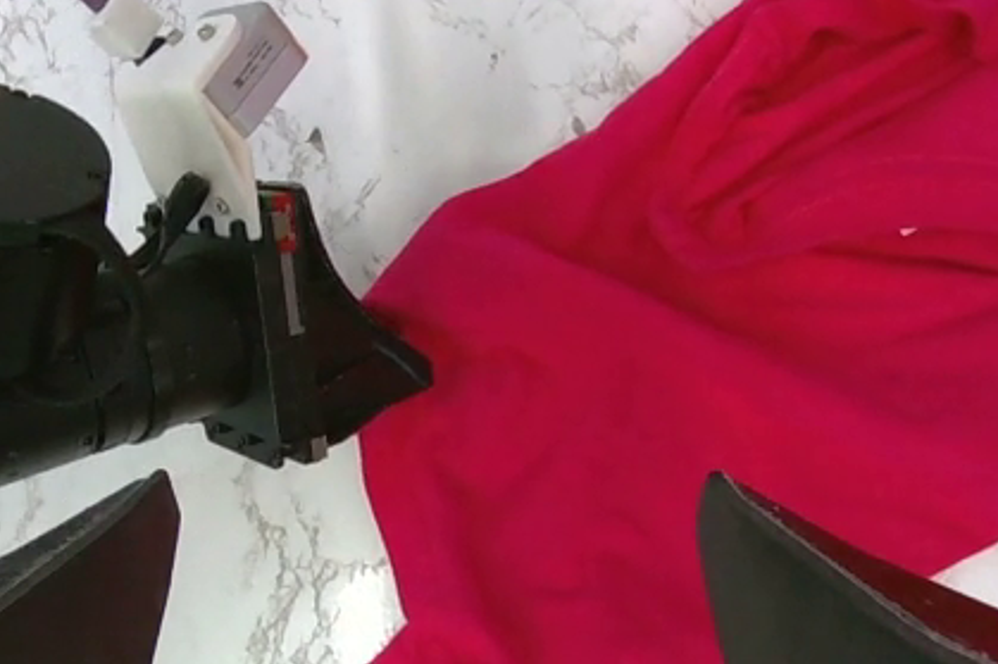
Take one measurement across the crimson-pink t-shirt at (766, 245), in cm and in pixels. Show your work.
Actual size: about 22.6 cm
Endpoints: (662, 73), (957, 560)
Apparent size = sqrt((957 - 662)^2 + (560 - 73)^2) = 569 px
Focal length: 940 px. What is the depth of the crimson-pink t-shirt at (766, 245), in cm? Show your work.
Depth = focal length * actual size / apparent size = 940 * 22.6 / 569 = 37.3 cm
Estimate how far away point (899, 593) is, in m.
0.10
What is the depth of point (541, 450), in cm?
39.7
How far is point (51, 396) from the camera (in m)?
0.26
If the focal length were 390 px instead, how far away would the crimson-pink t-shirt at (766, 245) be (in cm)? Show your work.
Depth = focal length * actual size / apparent size = 390 * 22.6 / 569 = 15.5 cm
